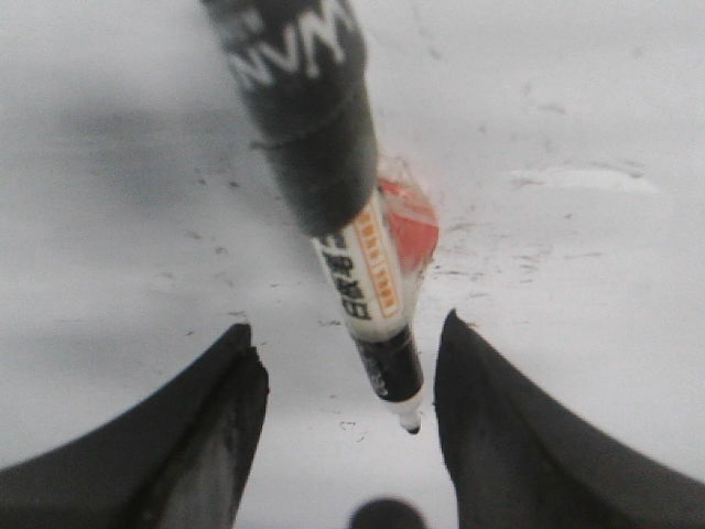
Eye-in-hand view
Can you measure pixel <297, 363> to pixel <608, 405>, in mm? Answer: 107 mm
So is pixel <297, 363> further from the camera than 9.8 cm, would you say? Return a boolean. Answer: true
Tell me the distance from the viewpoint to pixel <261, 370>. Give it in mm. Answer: 117 mm
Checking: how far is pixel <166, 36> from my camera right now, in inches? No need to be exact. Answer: 4 in
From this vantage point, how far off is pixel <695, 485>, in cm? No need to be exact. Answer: 7 cm
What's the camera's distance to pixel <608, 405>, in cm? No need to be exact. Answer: 19 cm
